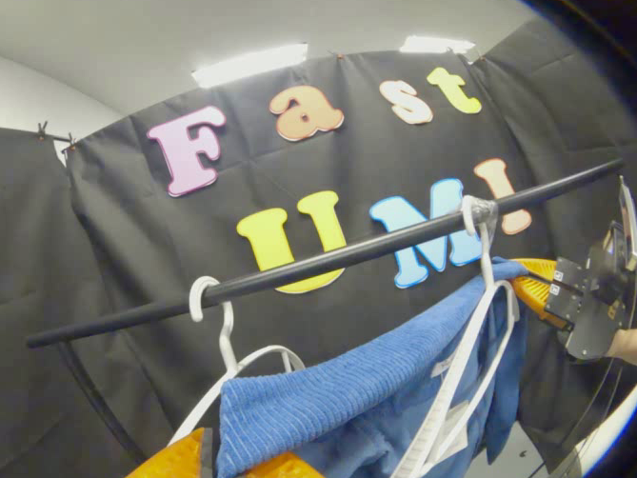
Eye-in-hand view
pixel (53, 412) vs pixel (22, 183), which is further away
A) pixel (22, 183) B) pixel (53, 412)
A
Estimate how far from the lens pixel (228, 103) is.
A) 176.7 centimeters B) 334.7 centimeters C) 93.2 centimeters D) 634.1 centimeters
C
Work out how far pixel (152, 328) is from the camera's viewpoint.
A) 82.7 centimeters B) 135.6 centimeters C) 30.8 centimeters D) 50.5 centimeters
A
How far away from the viewer does pixel (288, 298) sit?
A) 432.9 centimeters B) 93.0 centimeters C) 200.6 centimeters D) 934.1 centimeters
B
How far back from the lens is pixel (369, 171)?
A) 23.3 centimeters B) 47.8 centimeters C) 98.3 centimeters D) 11.3 centimeters
C
Looking at this photo, what's the depth of pixel (178, 166)?
A) 176.1 centimeters B) 89.8 centimeters
B
